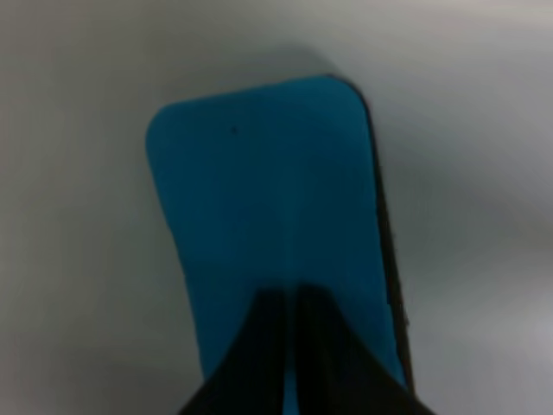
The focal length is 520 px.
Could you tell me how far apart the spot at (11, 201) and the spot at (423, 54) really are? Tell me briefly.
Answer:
Straight line: 10.0 centimetres.
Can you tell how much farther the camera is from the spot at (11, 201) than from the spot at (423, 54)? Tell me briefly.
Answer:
Close to 2.3 centimetres.
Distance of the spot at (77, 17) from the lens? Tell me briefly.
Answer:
11.5 centimetres from the camera.
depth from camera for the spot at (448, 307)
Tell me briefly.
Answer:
Its depth is about 11.5 centimetres.
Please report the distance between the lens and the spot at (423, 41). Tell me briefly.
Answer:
I'd estimate 10.4 centimetres.
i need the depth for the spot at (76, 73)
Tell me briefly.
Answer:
Roughly 11.7 centimetres.
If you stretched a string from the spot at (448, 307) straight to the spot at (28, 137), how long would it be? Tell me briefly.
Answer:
Just about 10.2 centimetres.
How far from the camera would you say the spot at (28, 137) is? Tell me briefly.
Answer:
That's 12.3 centimetres.
